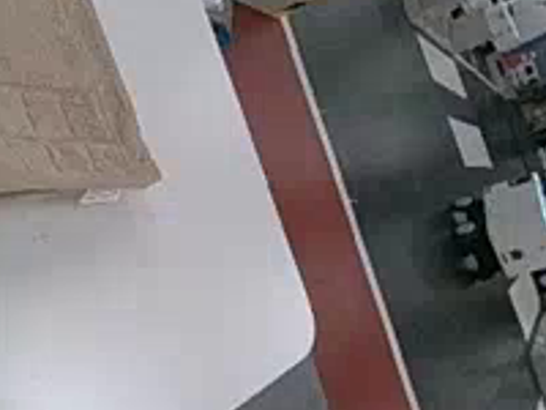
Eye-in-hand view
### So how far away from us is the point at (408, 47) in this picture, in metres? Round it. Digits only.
6.0

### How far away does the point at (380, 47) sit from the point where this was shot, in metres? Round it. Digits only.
5.0

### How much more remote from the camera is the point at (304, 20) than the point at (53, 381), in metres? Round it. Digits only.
3.3

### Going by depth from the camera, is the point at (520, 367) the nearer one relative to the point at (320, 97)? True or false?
False.

